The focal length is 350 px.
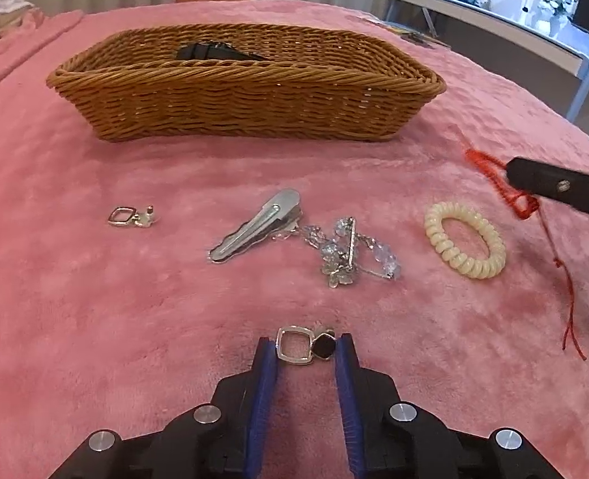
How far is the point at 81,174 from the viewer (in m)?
0.194

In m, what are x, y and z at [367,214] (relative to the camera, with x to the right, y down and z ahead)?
(0.040, -0.014, 0.190)

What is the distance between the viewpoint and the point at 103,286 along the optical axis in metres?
0.136

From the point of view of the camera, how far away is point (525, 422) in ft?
0.345

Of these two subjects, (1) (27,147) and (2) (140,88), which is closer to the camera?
(2) (140,88)

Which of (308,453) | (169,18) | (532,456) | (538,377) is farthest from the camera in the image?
(169,18)

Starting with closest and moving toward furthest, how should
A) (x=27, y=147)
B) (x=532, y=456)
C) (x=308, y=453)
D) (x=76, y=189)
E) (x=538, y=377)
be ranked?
(x=532, y=456) → (x=308, y=453) → (x=538, y=377) → (x=76, y=189) → (x=27, y=147)

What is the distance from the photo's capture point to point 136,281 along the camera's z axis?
0.140 meters

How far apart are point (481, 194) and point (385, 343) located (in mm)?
156

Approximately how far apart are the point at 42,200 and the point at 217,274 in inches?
5.11

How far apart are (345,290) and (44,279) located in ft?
0.464

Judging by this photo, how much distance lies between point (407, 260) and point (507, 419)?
91mm

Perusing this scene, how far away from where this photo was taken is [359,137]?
253 mm

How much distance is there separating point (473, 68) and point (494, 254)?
2.327ft

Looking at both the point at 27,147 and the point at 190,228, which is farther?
the point at 27,147

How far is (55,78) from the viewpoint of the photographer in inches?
6.73

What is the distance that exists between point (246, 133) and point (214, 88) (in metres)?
0.050

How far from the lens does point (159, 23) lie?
0.640 meters

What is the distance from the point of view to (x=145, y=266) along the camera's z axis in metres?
0.147

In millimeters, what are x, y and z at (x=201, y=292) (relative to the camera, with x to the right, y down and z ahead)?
(-39, 22, 140)

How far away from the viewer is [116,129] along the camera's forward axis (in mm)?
218

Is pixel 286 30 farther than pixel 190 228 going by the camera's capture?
Yes

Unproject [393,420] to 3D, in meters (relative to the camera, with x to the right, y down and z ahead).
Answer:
(0.022, 0.040, 0.068)
